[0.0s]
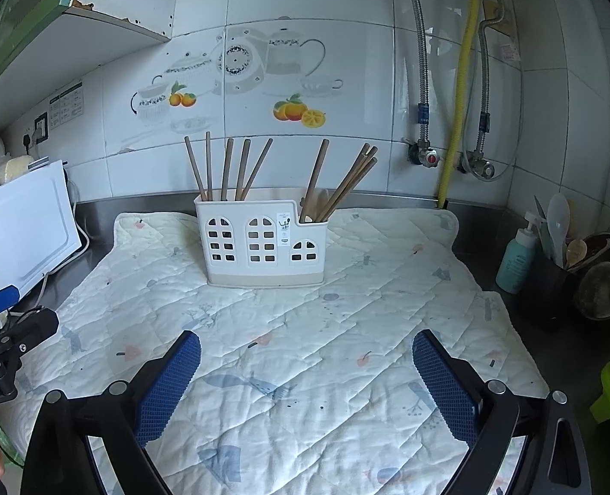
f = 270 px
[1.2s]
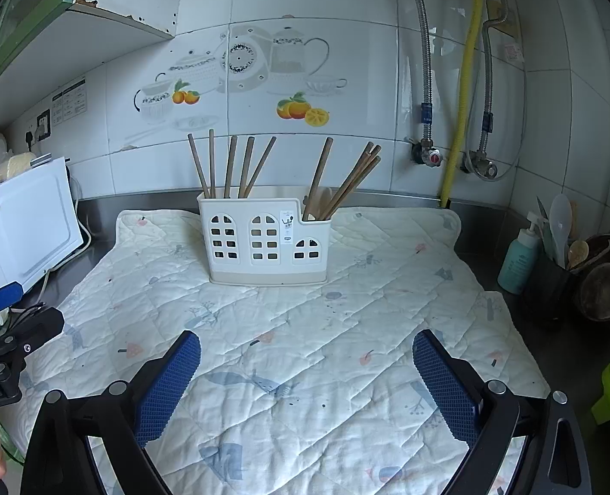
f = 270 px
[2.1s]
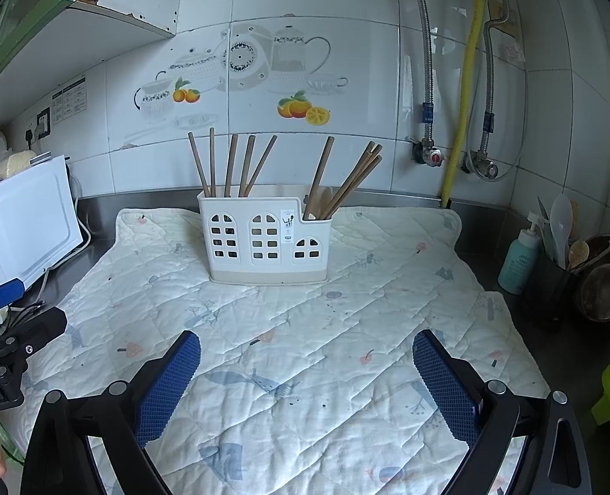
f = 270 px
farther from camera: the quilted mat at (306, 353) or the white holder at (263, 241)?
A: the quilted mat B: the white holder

B: the white holder

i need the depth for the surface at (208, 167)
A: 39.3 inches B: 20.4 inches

B: 20.4 inches

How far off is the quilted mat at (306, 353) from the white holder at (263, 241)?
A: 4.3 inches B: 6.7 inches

B: 6.7 inches

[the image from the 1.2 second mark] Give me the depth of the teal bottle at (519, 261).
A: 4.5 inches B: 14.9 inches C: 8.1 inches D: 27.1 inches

B: 14.9 inches

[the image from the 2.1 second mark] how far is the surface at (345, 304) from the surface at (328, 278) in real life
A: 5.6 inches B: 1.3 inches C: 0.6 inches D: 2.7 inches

D: 2.7 inches

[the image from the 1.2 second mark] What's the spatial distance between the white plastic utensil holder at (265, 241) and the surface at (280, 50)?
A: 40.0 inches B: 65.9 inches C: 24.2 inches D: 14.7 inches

D: 14.7 inches

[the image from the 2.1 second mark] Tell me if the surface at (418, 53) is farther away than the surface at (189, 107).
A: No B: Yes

A: No

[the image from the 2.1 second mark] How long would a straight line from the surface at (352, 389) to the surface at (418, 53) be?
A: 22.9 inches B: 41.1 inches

A: 22.9 inches

